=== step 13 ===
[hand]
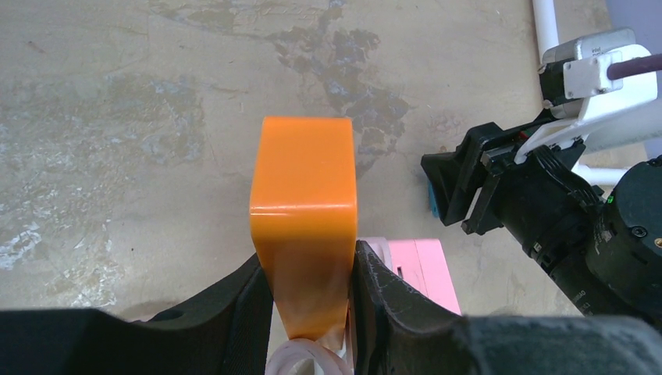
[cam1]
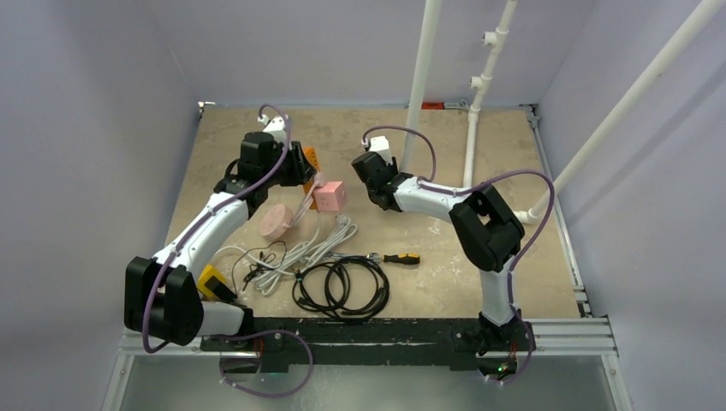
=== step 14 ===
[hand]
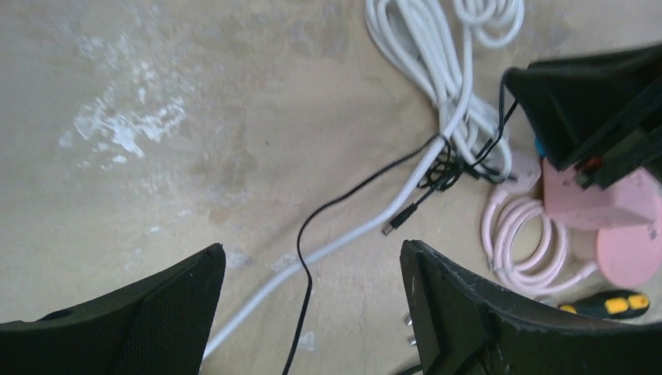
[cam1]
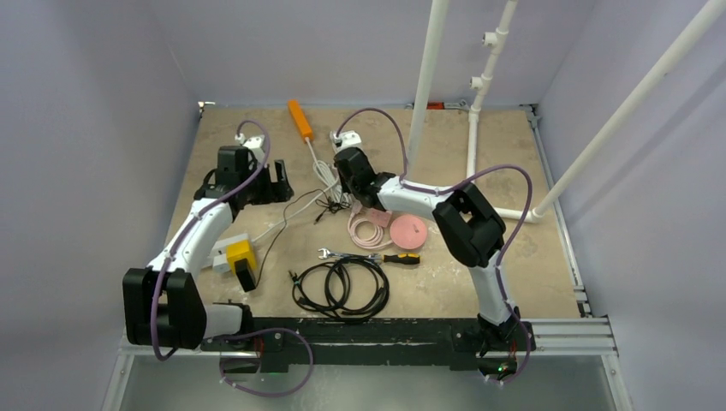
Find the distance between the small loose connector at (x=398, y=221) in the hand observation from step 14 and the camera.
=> Seen from the camera, the small loose connector at (x=398, y=221) in the hand observation from step 14 lies at a depth of 28.4 centimetres.
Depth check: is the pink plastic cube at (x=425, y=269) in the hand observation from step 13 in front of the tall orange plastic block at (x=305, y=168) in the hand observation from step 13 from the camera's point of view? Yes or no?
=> No.
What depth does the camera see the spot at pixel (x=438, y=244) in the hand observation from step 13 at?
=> The depth at the spot at pixel (x=438, y=244) in the hand observation from step 13 is 19.6 centimetres.
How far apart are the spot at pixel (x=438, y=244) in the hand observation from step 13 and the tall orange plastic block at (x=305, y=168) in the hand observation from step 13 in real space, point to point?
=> distance from the spot at pixel (x=438, y=244) in the hand observation from step 13 to the tall orange plastic block at (x=305, y=168) in the hand observation from step 13 is roughly 12.4 centimetres
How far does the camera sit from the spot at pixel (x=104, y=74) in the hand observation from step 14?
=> Judging by eye, the spot at pixel (x=104, y=74) in the hand observation from step 14 is 21.8 centimetres from the camera.
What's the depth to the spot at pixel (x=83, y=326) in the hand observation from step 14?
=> From where the picture was taken, the spot at pixel (x=83, y=326) in the hand observation from step 14 is about 6.7 centimetres away.
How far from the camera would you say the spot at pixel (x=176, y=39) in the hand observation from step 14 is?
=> From where the picture was taken, the spot at pixel (x=176, y=39) in the hand observation from step 14 is about 22.9 centimetres away.
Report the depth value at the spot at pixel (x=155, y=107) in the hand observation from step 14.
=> The depth at the spot at pixel (x=155, y=107) in the hand observation from step 14 is 22.8 centimetres.
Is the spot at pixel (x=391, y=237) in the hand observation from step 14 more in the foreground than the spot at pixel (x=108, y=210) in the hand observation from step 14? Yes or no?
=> No.
